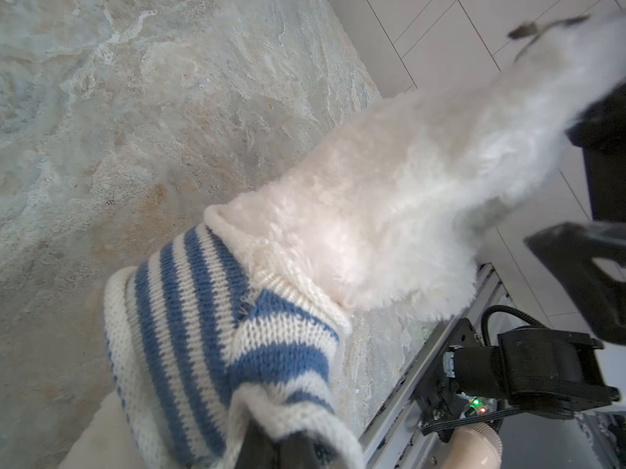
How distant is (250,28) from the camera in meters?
0.43

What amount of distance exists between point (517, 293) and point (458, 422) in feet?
1.31

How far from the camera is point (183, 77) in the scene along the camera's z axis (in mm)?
316

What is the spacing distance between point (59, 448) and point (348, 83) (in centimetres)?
63.2

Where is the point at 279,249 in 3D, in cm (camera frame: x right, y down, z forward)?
(-1.3, 0.6, 9.7)

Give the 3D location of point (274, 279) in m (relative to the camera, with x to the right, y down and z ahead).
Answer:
(-0.014, 0.015, 0.091)

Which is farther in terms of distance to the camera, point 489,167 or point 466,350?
point 466,350

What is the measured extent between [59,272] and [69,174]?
8.3 centimetres

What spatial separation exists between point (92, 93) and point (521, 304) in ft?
2.74

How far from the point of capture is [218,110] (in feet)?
1.09

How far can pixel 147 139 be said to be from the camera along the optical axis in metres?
0.26

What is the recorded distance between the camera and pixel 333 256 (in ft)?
0.35

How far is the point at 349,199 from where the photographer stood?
11.7cm

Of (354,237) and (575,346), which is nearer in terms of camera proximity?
(354,237)

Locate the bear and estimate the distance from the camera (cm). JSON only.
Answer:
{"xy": [379, 210], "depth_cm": 11.8}

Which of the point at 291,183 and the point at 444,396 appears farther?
the point at 444,396

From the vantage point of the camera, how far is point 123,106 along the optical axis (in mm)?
257

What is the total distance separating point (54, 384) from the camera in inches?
6.06
